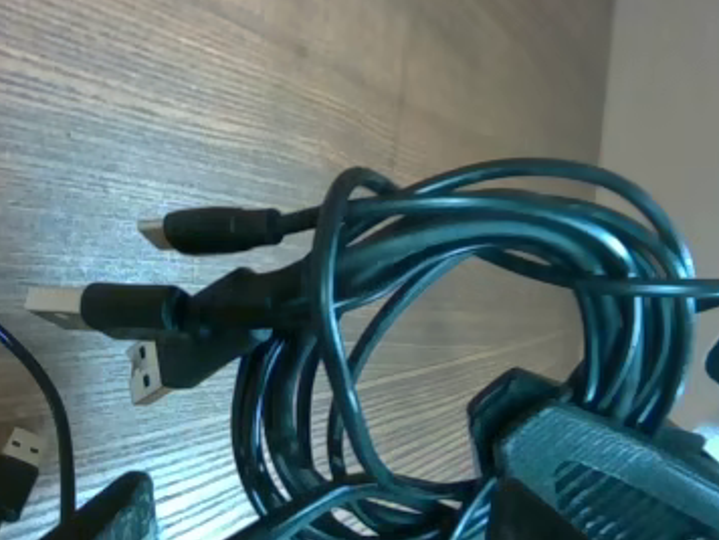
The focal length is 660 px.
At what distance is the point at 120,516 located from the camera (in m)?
0.076

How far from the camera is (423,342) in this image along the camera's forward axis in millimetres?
449

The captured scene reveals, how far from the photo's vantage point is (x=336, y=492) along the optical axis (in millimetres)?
128

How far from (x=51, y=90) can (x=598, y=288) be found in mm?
177

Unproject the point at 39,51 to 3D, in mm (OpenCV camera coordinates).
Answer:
(-102, -69, 204)

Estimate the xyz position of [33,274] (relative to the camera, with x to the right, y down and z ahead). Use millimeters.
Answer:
(-107, 1, 209)

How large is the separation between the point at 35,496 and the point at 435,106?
323mm

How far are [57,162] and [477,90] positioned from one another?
1.114 ft

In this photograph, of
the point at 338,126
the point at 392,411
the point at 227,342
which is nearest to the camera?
the point at 227,342

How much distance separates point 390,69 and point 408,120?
36 mm

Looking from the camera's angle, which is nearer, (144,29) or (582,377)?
(582,377)

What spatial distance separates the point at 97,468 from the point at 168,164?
11.7cm

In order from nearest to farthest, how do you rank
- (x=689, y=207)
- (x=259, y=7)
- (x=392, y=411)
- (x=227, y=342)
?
1. (x=227, y=342)
2. (x=259, y=7)
3. (x=392, y=411)
4. (x=689, y=207)

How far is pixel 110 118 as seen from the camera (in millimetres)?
228

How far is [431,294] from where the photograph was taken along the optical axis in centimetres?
45.1

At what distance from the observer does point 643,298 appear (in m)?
0.138

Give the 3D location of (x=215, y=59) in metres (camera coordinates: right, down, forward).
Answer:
(-0.059, -0.086, 0.267)

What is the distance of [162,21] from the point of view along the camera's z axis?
242 mm

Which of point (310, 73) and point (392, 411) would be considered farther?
point (392, 411)

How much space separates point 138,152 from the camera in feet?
0.785

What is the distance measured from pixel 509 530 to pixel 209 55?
230 mm

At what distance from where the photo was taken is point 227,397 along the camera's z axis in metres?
0.292

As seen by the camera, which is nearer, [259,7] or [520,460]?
[520,460]
